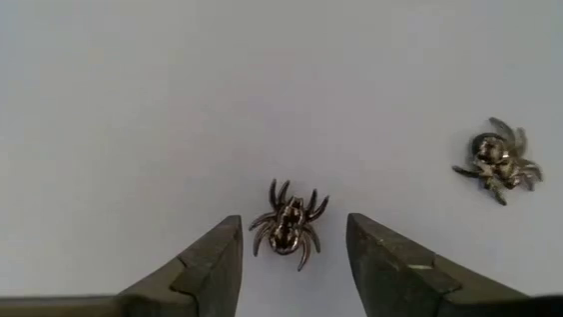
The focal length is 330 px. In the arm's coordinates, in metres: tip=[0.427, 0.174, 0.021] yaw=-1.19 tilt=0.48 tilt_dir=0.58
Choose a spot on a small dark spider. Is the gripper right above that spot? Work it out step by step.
Small dark spider: pixel (288, 233)
Where the gripper would land: (294, 232)
Error right in the image ~ -0.002 m
Error up in the image ~ 0.000 m
Image right, in the arm's axes = (cos(yaw), sin(yaw)) = (cos(-1.19), sin(-1.19)) = (0.372, -0.928)
Image up, in the arm's axes = (-sin(yaw), cos(yaw)) = (0.928, 0.372)
Move = error right * image right + error up * image up = -0.002 * (0.372, -0.928) + 0.000 * (0.928, 0.372) = (-0.001, 0.002) m
New position = tip + move = (0.427, 0.174) + (-0.001, 0.002) = (0.426, 0.176) m
Distance to move = sqrt((-0.001)**2 + 0.002**2) = 0.002 m
Lined up (within 0.02 m)? 0.002 < 0.02, so yes
